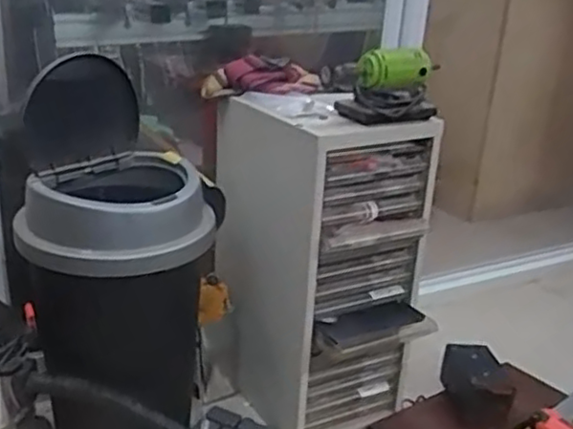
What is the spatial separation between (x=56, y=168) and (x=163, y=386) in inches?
18.40

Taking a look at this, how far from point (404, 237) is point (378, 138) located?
203 millimetres

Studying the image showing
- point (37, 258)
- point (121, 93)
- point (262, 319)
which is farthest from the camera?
point (262, 319)

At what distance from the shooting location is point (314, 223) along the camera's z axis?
128.4cm

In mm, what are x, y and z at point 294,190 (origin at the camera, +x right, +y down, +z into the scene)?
(13, -44, 1300)

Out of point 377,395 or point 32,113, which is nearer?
point 32,113

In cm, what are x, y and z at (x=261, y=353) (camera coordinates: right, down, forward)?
(-5.5, 31.0, 152.8)

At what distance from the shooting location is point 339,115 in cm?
132.2

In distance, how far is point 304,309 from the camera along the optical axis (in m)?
1.352

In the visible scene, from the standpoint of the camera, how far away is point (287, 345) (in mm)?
1429

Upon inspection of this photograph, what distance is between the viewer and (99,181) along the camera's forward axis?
4.618 feet

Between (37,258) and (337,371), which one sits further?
(337,371)

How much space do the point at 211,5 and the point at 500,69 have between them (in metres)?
1.421

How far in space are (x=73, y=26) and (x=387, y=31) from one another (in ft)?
2.560

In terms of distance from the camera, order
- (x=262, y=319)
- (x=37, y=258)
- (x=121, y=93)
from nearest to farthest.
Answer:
(x=37, y=258) → (x=121, y=93) → (x=262, y=319)

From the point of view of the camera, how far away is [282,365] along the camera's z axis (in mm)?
1457

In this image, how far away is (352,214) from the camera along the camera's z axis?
130.6cm

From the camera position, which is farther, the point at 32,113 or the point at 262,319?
the point at 262,319

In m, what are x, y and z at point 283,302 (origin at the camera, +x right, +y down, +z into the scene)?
(-0.006, 0.179, 1.409)

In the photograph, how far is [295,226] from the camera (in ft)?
4.337

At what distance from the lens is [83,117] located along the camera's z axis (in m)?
1.263

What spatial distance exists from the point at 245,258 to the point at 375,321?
0.305m

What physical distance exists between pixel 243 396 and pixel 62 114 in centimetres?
80.6
